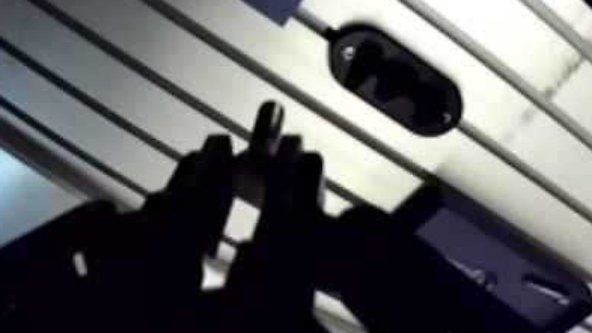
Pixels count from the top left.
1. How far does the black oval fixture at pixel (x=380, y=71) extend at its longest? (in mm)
106 mm
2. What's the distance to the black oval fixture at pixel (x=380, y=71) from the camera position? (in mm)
366 mm
